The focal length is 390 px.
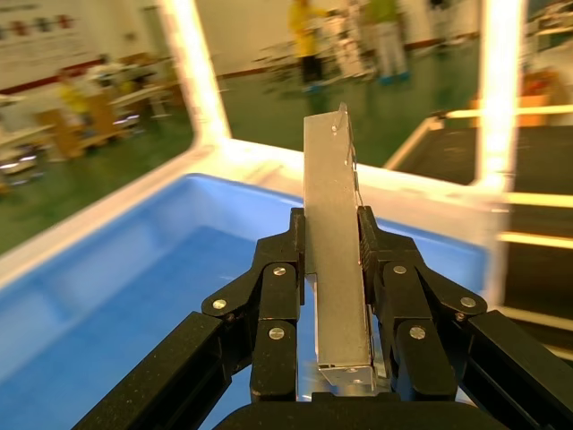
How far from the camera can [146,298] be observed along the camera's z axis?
0.414 meters

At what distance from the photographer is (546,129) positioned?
1404mm

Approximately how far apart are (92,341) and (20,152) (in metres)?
4.521

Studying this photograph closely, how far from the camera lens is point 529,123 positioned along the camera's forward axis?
4.853ft

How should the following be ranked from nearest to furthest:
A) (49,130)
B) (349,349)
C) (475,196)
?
(349,349) < (475,196) < (49,130)

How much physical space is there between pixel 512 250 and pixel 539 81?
0.918 meters

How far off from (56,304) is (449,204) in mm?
484

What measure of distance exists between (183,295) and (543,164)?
126.3 cm

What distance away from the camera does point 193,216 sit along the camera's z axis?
51.2 centimetres

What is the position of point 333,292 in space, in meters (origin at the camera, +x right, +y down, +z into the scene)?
(0.018, 0.029, 0.145)

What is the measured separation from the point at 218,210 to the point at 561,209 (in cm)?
90.5

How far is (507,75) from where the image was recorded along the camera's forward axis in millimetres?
433

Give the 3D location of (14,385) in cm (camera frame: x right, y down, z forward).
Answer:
(-23.2, 14.7, 34.3)

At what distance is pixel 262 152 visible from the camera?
73.1cm

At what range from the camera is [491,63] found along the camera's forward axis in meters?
0.444

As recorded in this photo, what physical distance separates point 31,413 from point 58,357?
5.1 cm

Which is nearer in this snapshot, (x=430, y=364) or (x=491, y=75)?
(x=430, y=364)

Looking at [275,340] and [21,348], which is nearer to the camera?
[275,340]

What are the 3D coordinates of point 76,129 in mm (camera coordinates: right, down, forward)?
(-2262, -924, 4336)

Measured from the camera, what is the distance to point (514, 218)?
98.1 centimetres

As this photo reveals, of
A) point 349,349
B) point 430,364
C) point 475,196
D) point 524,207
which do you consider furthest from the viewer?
point 524,207

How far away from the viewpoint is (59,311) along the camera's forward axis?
397mm

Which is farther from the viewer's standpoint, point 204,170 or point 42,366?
point 204,170
